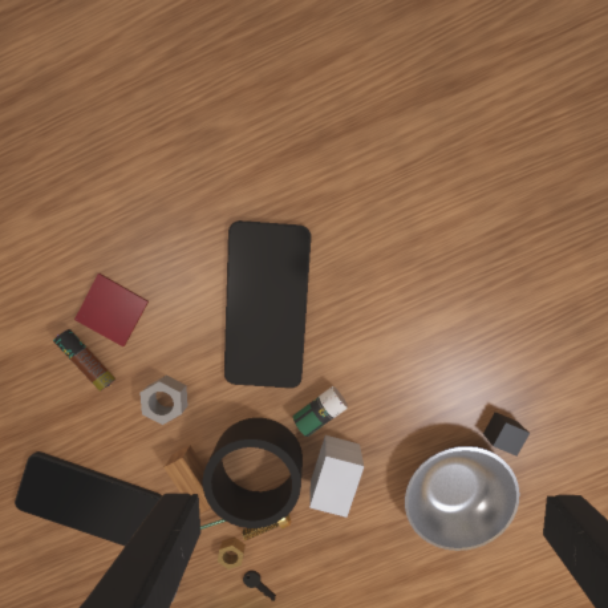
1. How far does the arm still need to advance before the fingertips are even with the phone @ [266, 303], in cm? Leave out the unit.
32.4
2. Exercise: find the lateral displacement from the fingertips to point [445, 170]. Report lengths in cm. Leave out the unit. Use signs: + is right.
+10.0
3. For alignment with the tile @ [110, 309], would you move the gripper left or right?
left
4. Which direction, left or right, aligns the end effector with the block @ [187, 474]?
left
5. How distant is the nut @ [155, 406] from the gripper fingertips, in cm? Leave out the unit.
38.3
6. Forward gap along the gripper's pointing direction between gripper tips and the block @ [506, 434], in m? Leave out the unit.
0.310
